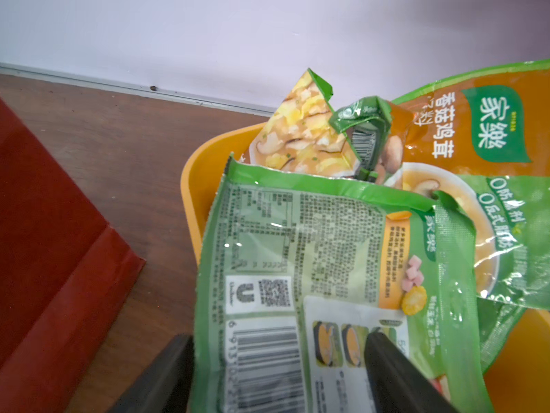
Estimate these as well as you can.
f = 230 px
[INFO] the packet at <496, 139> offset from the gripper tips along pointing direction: 0.08 meters
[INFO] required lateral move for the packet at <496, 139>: right
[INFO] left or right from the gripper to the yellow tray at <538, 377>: right
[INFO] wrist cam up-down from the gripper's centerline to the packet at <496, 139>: 0.06 meters up
